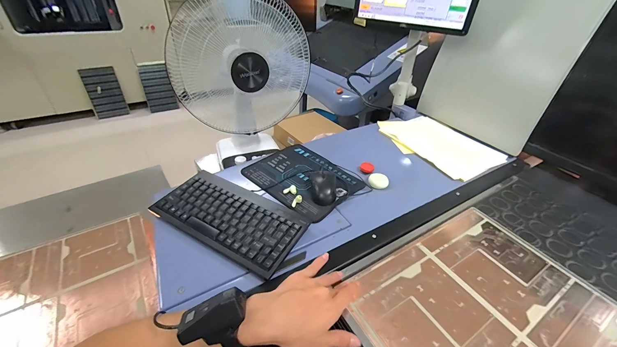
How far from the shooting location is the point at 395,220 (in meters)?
0.570

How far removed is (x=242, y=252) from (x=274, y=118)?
0.745m

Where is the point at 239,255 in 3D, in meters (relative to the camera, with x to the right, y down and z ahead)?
(-0.117, 0.138, 0.452)

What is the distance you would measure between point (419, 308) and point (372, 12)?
0.886 meters

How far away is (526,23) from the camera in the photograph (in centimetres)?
74.4

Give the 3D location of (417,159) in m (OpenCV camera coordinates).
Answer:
(0.312, -0.039, 0.764)

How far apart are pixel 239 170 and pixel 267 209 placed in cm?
19.6

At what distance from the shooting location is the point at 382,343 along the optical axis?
37.5cm

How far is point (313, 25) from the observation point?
220.3 centimetres

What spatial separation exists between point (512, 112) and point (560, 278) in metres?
0.518

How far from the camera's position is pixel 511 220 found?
59.0 centimetres

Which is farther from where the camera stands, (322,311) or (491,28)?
(491,28)

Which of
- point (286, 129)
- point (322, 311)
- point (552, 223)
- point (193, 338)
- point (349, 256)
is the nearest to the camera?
point (193, 338)

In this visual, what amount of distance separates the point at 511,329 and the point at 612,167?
1.403m

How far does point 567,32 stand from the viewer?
677 millimetres

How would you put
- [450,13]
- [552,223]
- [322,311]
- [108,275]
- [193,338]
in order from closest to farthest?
[193,338] → [322,311] → [552,223] → [108,275] → [450,13]

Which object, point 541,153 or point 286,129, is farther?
point 286,129

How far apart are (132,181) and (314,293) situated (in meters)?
0.983

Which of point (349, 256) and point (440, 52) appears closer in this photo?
point (349, 256)

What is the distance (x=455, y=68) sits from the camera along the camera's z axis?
902 millimetres

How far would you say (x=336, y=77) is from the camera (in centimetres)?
154.3

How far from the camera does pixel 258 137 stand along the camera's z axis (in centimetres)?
122.1

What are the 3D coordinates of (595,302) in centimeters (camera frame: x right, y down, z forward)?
(47.7, 21.4, 44.4)
